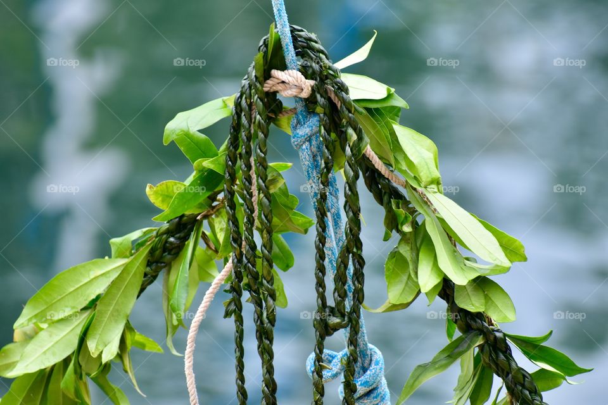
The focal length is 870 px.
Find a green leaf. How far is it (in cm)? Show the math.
Location: (117, 304)
Opposite edges: (92, 353), (149, 244)
Apparent size = √((149 − 92)² + (353 − 244)²) = 123 px
Actual size ≈ 10.1 cm
Depth = focal length × actual size ÷ apparent size = 870 × 10.1 ÷ 123 = 71.4 cm
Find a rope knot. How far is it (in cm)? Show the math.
Location: (289, 83)
Opposite edges: (266, 80), (311, 87)
Apparent size = √((311 − 266)² + (87 − 80)²) = 46 px
Actual size ≈ 3.3 cm
Depth = focal length × actual size ÷ apparent size = 870 × 3.3 ÷ 46 = 62.4 cm
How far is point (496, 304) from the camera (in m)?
0.64
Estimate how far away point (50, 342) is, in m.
0.73
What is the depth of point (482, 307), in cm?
64.1
